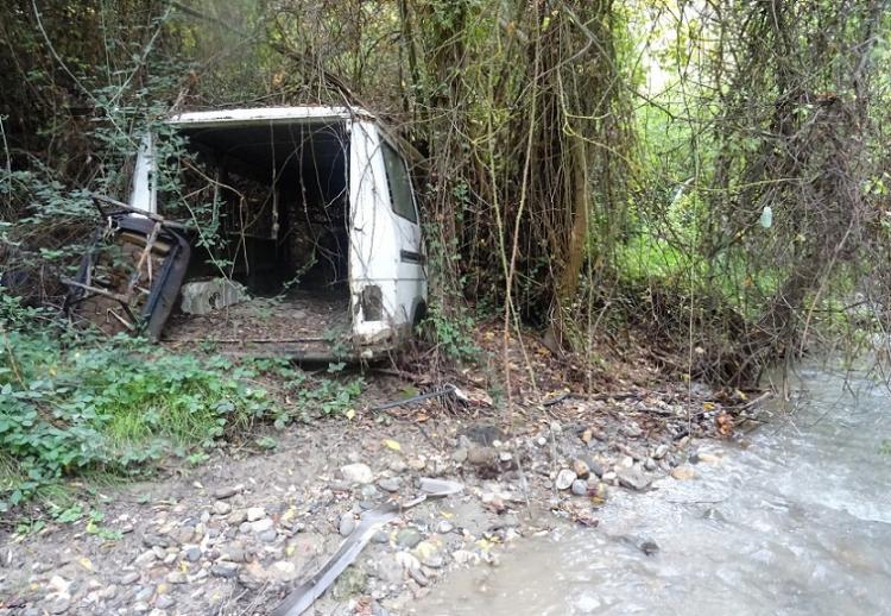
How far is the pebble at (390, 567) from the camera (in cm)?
274.4
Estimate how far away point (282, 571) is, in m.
2.64
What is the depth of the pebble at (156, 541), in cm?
271.5
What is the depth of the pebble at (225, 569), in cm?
259.5
